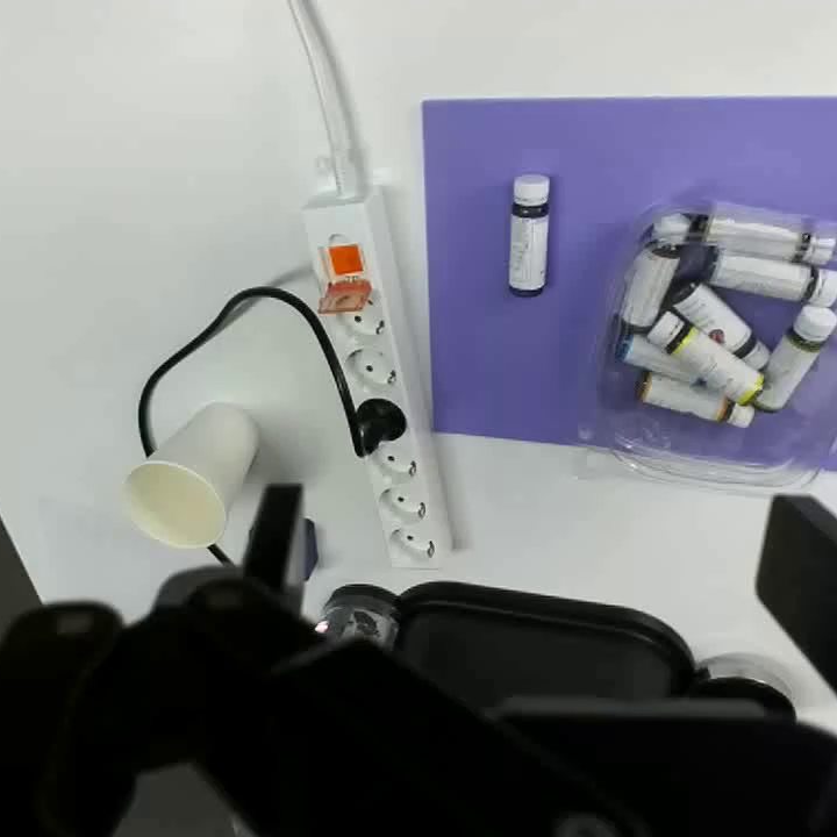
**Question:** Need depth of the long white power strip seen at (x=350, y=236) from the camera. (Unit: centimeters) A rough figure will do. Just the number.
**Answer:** 58

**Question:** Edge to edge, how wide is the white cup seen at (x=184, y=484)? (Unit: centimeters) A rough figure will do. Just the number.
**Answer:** 7

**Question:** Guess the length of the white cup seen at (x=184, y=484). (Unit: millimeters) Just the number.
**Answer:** 127

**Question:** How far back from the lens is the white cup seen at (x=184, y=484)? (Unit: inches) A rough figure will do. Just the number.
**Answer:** 28

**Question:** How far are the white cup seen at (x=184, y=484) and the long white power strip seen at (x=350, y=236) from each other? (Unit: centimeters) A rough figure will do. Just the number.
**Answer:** 26

